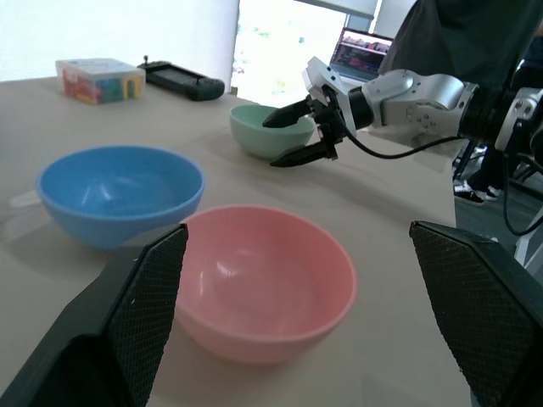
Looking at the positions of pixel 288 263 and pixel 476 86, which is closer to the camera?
pixel 288 263

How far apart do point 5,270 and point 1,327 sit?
0.189ft

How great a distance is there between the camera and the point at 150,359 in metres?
0.07

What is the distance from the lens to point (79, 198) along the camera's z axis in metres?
0.31

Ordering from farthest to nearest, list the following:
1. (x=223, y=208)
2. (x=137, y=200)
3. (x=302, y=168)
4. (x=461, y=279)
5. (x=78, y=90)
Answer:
(x=78, y=90)
(x=302, y=168)
(x=137, y=200)
(x=223, y=208)
(x=461, y=279)

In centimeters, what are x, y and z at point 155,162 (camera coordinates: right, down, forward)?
(-12.1, -4.6, 34.7)

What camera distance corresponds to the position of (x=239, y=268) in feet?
0.94

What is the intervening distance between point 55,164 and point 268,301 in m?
0.22

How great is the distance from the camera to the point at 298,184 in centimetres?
44.8

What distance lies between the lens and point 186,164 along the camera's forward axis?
0.33 meters

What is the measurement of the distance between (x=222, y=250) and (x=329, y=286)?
97mm

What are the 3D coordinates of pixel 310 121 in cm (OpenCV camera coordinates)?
(5.6, -12.6, 49.5)

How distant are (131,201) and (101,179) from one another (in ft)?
0.12

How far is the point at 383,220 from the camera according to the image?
0.40 metres

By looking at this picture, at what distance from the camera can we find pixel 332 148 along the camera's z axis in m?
0.43

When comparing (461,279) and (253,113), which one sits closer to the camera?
(461,279)

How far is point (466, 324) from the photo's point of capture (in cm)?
7.5
